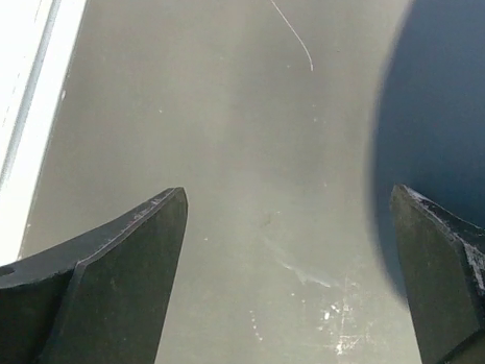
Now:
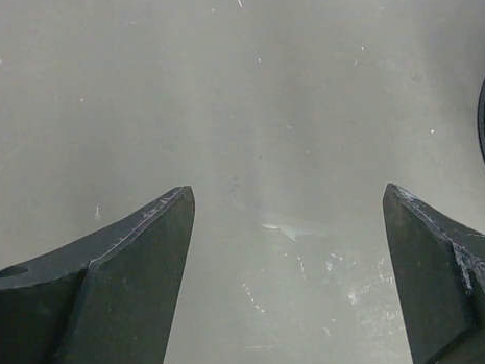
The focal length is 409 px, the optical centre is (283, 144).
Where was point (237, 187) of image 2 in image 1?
[268, 223]
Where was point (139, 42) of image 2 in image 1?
[220, 75]
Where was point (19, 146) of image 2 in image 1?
[97, 135]
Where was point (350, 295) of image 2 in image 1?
[338, 346]
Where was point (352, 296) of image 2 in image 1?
[338, 347]
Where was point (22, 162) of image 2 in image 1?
[96, 150]
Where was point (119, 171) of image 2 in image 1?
[174, 181]
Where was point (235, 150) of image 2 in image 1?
[274, 191]
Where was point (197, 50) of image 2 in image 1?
[266, 96]
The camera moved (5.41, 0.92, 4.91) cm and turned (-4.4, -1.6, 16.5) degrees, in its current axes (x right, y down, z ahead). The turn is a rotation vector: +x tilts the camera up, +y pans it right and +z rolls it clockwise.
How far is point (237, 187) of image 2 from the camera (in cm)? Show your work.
Match in image 1: (268, 223)
Lens distortion: small
Corrected for the turn = (268, 223) rotated by (4.4, 1.6, -16.5) degrees = (298, 191)
Parallax in x = 298 − 237 = 61 px
Pixels from centre = 298 − 283 = 15 px
Depth = (focal length × move right − pixels from centre × move ahead) / parallax = (409 × 5.41 − 15 × 4.91) / 61 = (2212.69 − 73.65) / 61 = 2139.04 / 61 = 35.1 cm
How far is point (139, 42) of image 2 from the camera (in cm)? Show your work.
Match in image 1: (220, 75)
Lens distortion: small
Corrected for the turn = (220, 75) rotated by (4.4, 1.6, -16.5) degrees = (209, 63)
Parallax in x = 209 − 139 = 70 px
Pixels from centre = 209 − 283 = -74 px
Depth = (focal length × move right − pixels from centre × move ahead) / parallax = (409 × 5.41 − (-74) × 4.91) / 70 = (2212.69 − (-363.34)) / 70 = 2576.03 / 70 = 36.8 cm
